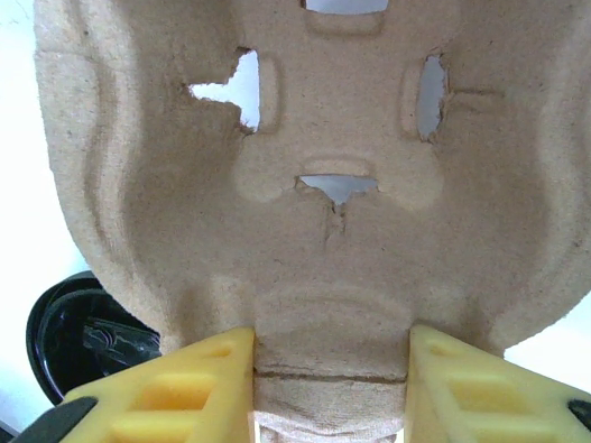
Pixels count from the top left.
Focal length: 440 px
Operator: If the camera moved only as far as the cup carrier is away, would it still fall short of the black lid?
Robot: Yes.
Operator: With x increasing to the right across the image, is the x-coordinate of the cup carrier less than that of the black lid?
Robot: No.
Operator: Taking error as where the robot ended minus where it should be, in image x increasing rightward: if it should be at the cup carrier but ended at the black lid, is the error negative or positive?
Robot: Negative.
